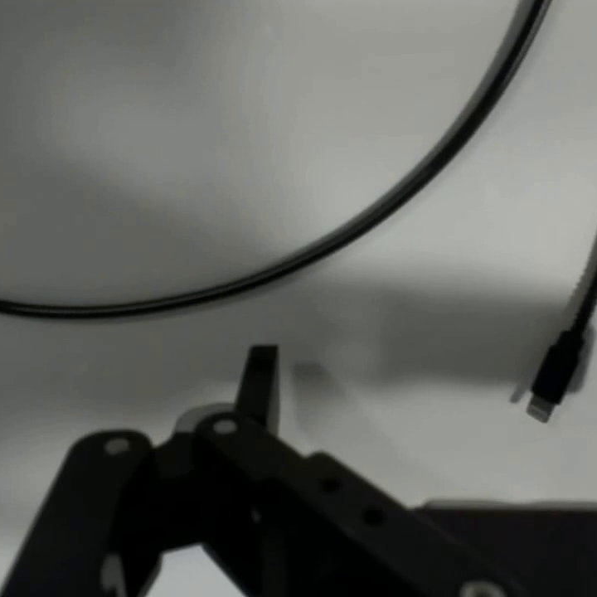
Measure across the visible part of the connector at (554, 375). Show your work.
Actual size ≈ 2.7 cm
Opposite edges: (534, 418), (576, 331)
Size in the image = sqrt((576 - 534)^2 + (418 - 331)^2) = 97 px
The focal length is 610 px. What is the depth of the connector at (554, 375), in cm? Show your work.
Depth = focal length * actual size / size in the image = 610 * 2.7 / 97 = 17.0 cm
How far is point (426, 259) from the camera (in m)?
0.161
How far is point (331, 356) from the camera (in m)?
0.172
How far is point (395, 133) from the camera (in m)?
0.148
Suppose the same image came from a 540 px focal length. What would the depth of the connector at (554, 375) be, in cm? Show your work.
Depth = focal length * actual size / size in the image = 540 * 2.7 / 97 = 15.0 cm
